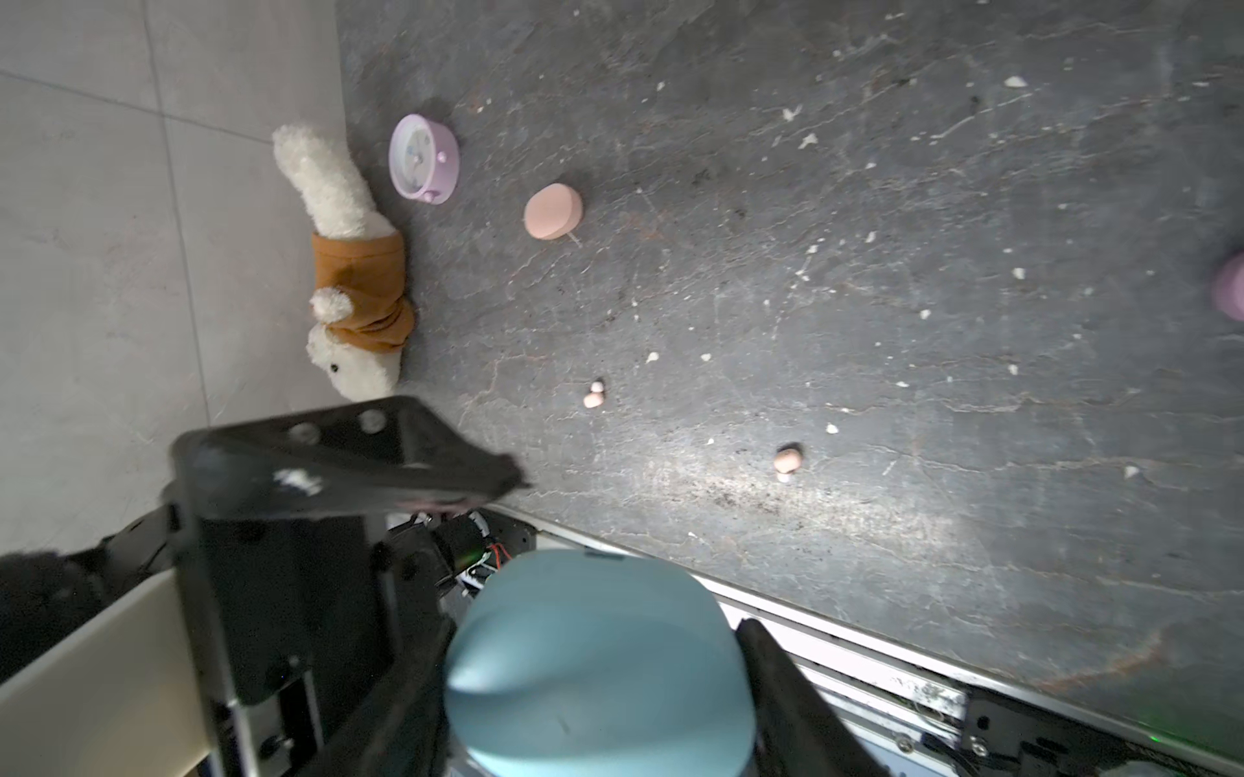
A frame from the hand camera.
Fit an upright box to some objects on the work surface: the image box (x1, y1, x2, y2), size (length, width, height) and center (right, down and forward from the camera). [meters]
- pink oval object: [524, 183, 583, 240]; [0.056, 0.042, 0.025]; [-0.063, -0.162, 0.429] m

